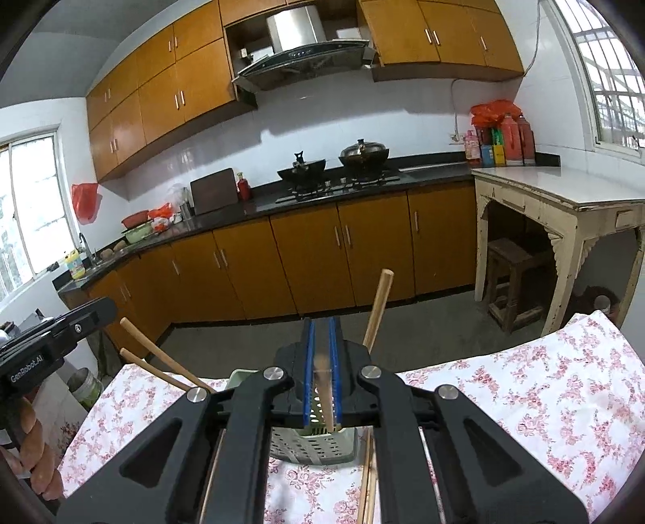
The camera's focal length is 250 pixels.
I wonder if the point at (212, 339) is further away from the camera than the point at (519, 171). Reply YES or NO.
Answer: YES
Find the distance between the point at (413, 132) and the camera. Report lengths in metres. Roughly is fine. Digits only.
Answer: 1.6
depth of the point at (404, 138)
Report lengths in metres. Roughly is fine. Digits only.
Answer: 1.6
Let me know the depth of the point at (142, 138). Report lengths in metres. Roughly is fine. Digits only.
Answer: 1.4
